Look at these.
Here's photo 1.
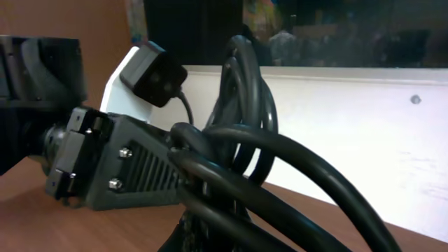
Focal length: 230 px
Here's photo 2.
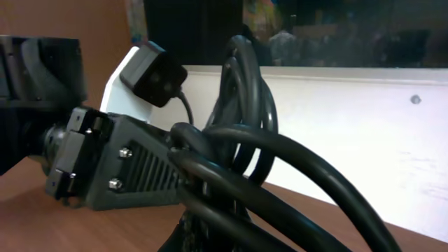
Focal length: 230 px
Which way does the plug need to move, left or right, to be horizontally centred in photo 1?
Right
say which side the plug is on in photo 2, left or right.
Left
